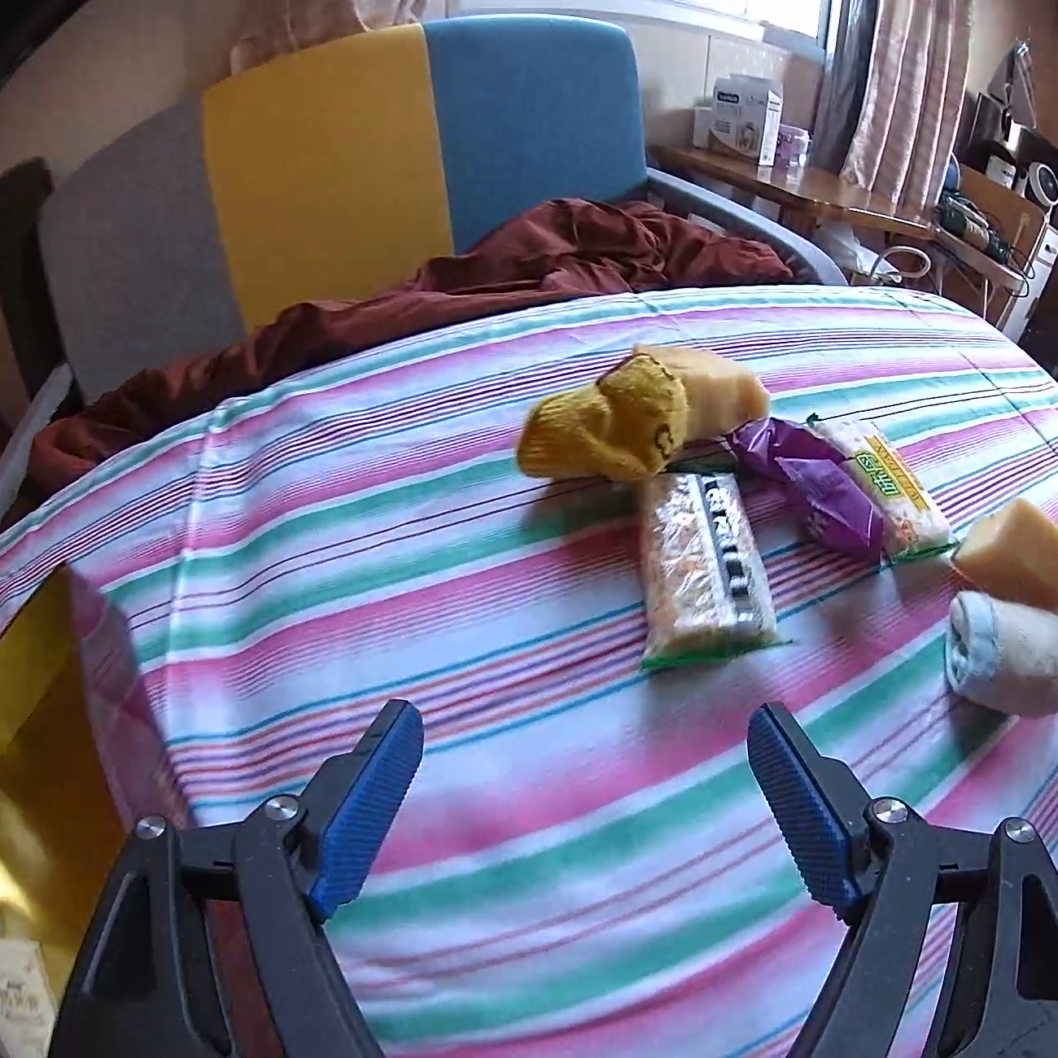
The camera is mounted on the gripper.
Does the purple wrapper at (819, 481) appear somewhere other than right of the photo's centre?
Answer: no
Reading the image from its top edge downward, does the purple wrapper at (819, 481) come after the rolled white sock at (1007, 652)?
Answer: no
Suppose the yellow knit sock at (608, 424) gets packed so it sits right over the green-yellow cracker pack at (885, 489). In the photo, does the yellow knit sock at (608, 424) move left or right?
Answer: right
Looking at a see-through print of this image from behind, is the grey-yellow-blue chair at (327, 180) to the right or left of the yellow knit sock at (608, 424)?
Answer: right
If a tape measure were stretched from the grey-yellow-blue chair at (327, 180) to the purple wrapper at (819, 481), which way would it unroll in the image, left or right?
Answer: right
